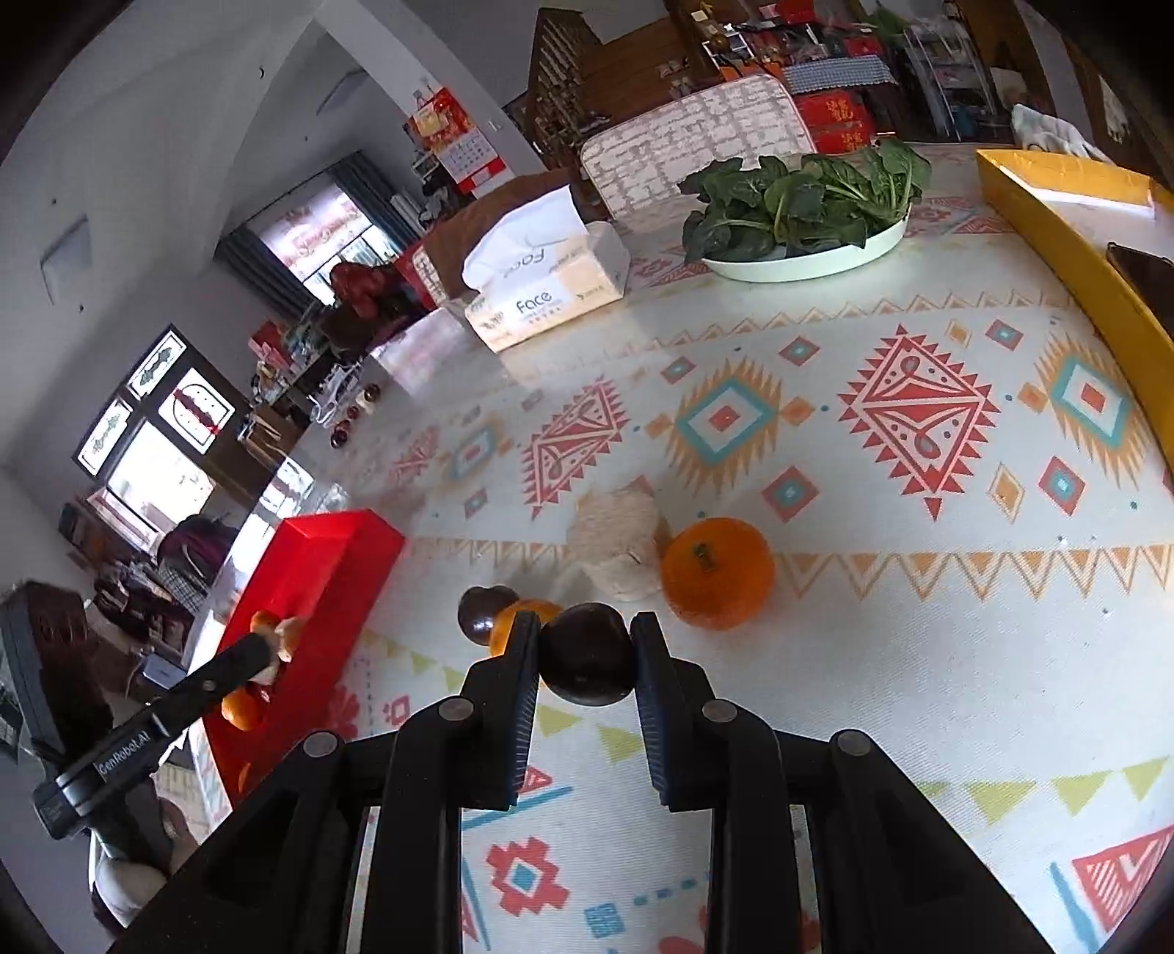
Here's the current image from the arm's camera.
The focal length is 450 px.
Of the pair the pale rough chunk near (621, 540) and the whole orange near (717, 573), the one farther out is the pale rough chunk.
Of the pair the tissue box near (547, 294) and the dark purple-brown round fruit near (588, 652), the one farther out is the tissue box.
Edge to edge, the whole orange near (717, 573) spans 0.036m.
